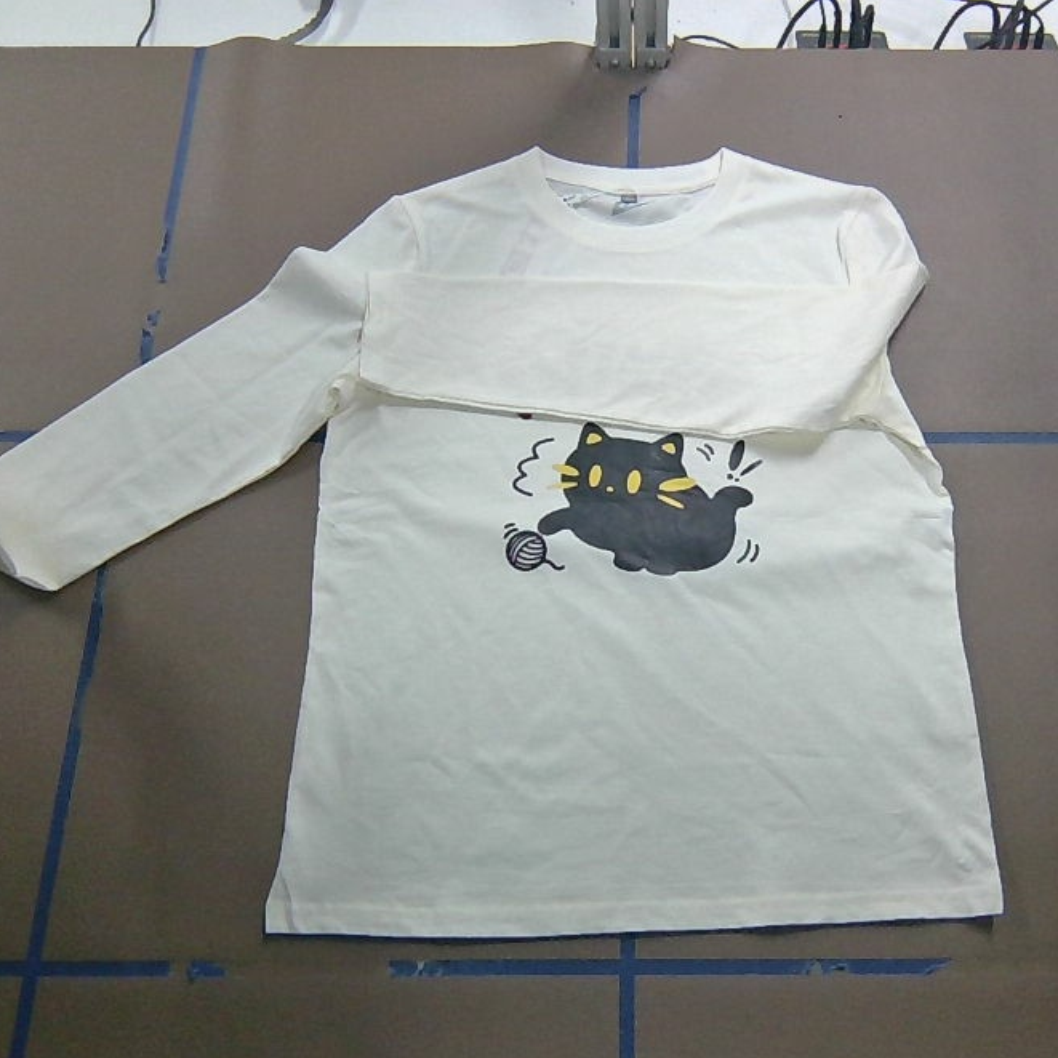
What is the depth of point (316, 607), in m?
0.844
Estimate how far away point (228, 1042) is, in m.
0.737
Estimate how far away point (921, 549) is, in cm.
85.9
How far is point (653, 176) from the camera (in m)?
0.980
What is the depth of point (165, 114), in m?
1.014
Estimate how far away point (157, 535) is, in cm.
85.8
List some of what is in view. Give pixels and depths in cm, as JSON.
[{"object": "aluminium frame post", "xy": [631, 32], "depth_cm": 99.1}]
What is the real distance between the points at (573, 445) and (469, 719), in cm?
23.3
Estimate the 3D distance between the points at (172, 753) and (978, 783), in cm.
57.8
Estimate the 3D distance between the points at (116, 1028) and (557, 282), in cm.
64.2
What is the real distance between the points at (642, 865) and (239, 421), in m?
0.473
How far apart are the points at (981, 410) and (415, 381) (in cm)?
45.9
